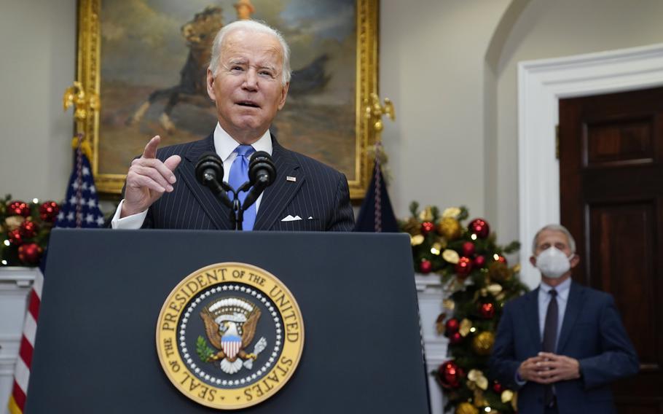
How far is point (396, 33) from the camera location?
7.17m

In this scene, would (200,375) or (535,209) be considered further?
(535,209)

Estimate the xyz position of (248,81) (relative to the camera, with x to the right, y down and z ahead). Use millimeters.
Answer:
(-203, -306, 2277)

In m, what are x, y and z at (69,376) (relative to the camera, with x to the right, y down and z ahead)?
(-0.44, 0.29, 1.56)

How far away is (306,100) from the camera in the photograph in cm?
706

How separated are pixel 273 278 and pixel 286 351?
0.42 feet

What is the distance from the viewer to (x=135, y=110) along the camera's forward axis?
689 cm

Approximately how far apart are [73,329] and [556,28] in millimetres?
5847

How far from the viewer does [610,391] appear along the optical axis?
5156 mm

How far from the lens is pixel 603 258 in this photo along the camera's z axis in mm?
6523

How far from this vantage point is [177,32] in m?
6.96

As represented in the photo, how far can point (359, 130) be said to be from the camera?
703cm

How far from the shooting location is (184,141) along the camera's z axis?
671 centimetres

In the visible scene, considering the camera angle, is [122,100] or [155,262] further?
[122,100]

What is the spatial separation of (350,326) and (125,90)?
18.3 ft

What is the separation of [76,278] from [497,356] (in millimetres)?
4152

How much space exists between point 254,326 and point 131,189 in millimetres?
468

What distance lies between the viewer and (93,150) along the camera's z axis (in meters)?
6.73

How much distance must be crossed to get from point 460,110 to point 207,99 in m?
1.89

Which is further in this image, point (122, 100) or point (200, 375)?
point (122, 100)

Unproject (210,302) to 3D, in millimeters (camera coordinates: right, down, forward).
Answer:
(-206, 163, 1592)
